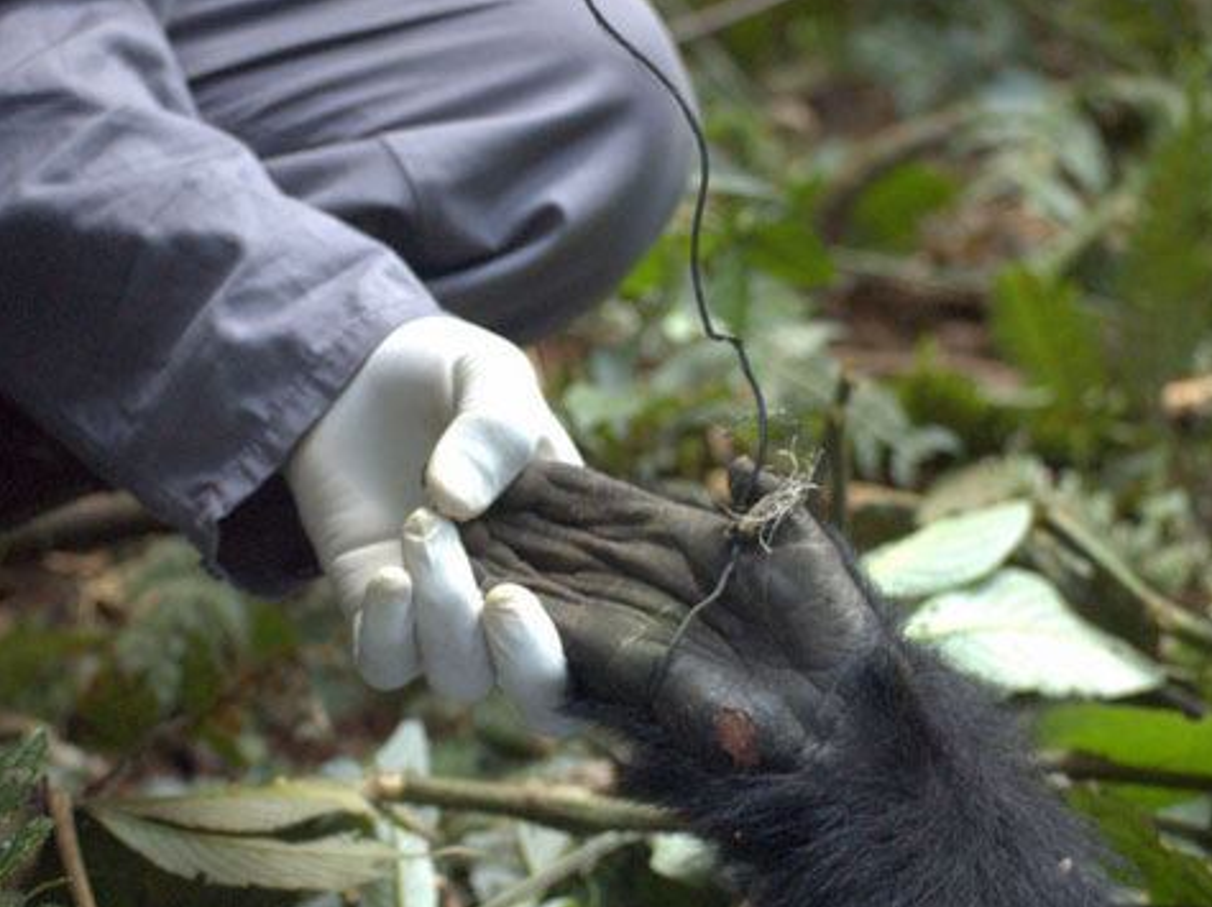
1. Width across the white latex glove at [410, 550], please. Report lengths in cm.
10.9
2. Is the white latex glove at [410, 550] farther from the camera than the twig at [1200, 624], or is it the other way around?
twig
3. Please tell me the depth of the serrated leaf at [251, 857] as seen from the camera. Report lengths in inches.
38.6
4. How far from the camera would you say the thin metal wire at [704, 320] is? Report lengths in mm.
867
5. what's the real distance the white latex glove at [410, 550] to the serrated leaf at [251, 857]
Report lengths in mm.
200
